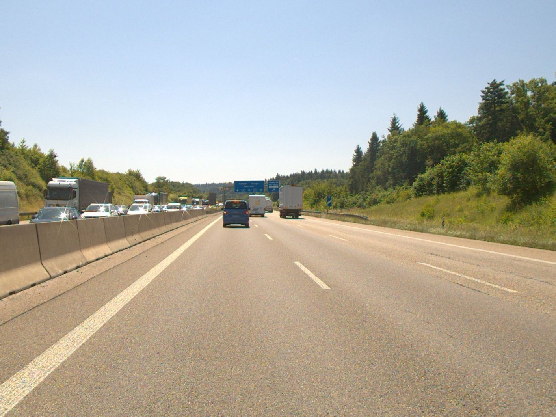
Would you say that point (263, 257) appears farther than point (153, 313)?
Yes

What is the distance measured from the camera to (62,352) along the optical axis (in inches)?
256

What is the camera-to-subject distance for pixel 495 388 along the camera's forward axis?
5.53 metres

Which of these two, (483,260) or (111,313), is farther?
(483,260)

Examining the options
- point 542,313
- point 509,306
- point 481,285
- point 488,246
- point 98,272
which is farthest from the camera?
point 488,246

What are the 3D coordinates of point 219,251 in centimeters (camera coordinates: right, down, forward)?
(-196, 137, 2129)

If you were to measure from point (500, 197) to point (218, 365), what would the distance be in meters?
42.8

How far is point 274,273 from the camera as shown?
14.5m

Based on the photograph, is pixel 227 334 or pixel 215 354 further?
pixel 227 334

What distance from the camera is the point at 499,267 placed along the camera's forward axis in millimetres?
16630

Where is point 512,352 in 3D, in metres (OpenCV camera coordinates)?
(2.46, 1.45, 6.84)

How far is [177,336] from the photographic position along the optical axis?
24.5 ft

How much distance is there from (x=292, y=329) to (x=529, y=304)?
4.50 meters

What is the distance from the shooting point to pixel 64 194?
59484 millimetres

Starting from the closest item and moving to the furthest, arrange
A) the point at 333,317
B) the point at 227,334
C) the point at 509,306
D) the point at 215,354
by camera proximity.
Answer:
1. the point at 215,354
2. the point at 227,334
3. the point at 333,317
4. the point at 509,306

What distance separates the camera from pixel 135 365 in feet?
19.6

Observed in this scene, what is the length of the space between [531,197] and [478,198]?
9.15 meters

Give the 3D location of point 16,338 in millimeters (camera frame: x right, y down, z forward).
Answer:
(-3005, 1429, 7197)

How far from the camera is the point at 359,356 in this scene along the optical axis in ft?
22.0

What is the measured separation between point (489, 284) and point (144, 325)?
7.75 metres

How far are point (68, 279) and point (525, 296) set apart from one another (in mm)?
8766

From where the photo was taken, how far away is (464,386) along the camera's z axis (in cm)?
553

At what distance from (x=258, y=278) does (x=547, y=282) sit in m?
6.07
